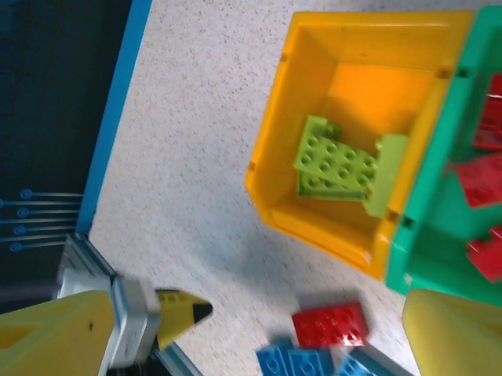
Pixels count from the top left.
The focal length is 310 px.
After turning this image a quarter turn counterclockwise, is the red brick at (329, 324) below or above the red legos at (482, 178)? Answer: below
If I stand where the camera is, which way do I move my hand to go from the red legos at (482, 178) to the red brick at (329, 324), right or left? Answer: left
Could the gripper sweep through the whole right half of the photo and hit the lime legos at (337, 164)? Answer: yes
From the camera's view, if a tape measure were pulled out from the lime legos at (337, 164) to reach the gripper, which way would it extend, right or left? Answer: left
